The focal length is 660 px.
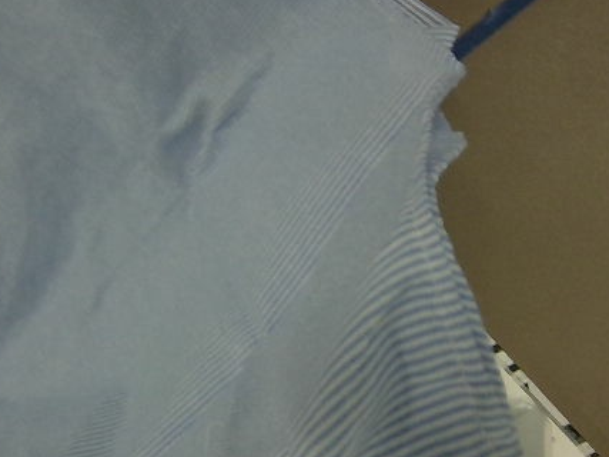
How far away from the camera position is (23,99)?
0.33 m

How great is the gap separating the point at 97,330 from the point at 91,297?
19mm

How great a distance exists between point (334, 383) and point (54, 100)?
23.7 cm

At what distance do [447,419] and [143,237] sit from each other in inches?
9.18

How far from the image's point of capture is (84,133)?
33.5 cm

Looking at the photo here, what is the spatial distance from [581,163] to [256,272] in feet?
0.67

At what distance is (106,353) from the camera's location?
365mm

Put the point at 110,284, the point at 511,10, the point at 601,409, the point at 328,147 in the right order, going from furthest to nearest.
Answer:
1. the point at 601,409
2. the point at 110,284
3. the point at 511,10
4. the point at 328,147

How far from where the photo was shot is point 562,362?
431 millimetres

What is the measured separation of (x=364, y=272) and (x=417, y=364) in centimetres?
2.9

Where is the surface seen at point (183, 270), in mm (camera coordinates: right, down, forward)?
(-62, 22, 335)

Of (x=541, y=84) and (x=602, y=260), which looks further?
(x=602, y=260)

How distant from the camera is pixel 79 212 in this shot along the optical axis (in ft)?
1.16

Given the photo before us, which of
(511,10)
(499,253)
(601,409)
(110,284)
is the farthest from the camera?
(601,409)

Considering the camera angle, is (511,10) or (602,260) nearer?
(511,10)

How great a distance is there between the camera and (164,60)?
318 millimetres

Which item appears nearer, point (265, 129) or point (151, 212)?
point (265, 129)

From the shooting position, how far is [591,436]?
1.510 ft

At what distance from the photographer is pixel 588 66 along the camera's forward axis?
34.4cm

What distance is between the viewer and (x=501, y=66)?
0.34 meters

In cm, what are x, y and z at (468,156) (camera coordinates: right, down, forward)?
(8.8, -3.9, 36.1)

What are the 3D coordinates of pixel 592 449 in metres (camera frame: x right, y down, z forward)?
(0.192, 0.147, 0.465)

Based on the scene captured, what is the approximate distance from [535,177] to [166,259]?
20.5 centimetres
